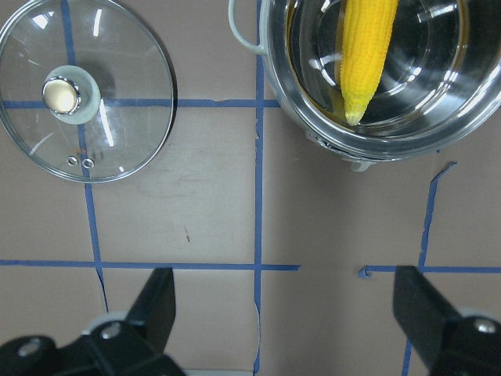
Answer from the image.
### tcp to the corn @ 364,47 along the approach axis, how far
Approx. 8.8 inches

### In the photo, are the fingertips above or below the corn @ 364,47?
Below

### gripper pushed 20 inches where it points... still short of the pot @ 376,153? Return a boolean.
False

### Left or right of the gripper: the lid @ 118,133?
Left

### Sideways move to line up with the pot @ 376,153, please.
3.9 inches right

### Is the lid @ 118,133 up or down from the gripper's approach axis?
Up

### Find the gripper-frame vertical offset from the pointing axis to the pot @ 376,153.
1.2 inches up

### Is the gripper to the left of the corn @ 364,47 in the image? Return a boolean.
True

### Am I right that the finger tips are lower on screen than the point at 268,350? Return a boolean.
False

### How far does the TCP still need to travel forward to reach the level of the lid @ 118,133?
Approx. 13.4 inches

